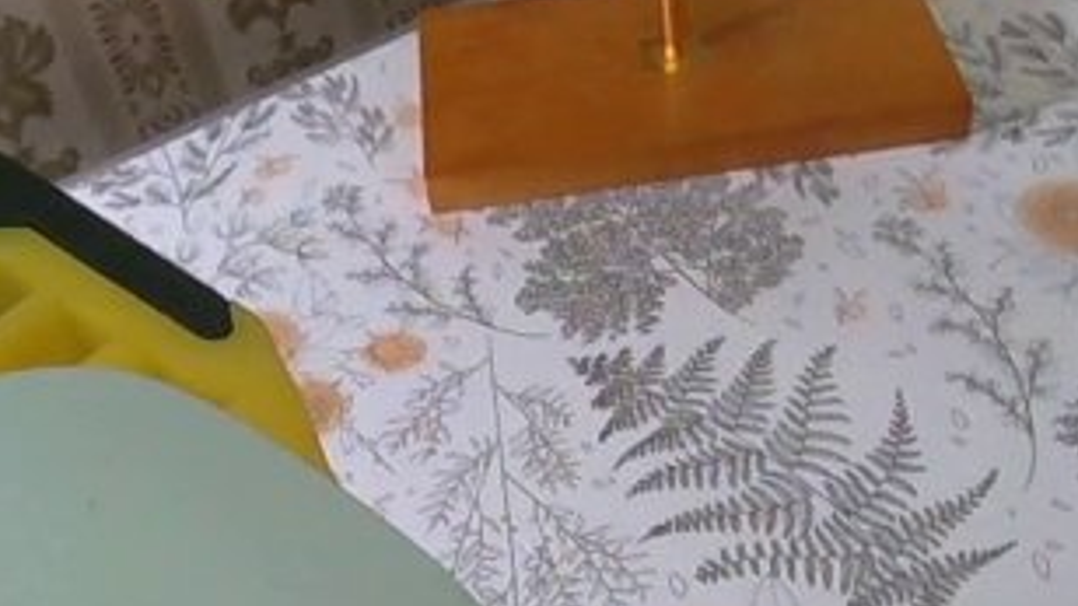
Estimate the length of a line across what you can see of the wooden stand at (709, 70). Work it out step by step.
True size ~ 20.8 cm
Opposite edges: (426, 111), (939, 38)
Apparent size = sqrt((939 - 426)**2 + (111 - 38)**2) = 518 px
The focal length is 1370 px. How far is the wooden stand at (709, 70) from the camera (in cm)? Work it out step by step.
Depth = focal length * true size / apparent size = 1370 * 20.8 / 518 = 55.0 cm
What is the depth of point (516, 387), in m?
0.477
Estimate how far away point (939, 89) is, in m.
0.524
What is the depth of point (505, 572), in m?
0.427
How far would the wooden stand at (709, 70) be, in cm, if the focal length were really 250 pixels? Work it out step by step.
Depth = focal length * true size / apparent size = 250 * 20.8 / 518 = 10.0 cm
